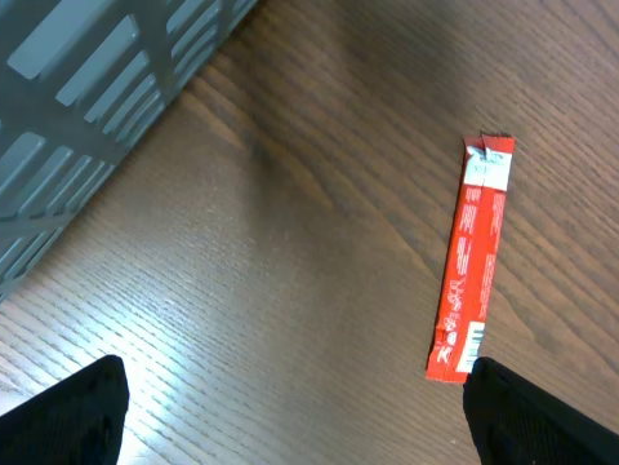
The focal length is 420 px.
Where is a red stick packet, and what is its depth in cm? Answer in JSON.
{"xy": [489, 149], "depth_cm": 26.3}
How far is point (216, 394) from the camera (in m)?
0.247
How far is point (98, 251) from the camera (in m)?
0.237
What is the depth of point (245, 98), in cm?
24.8
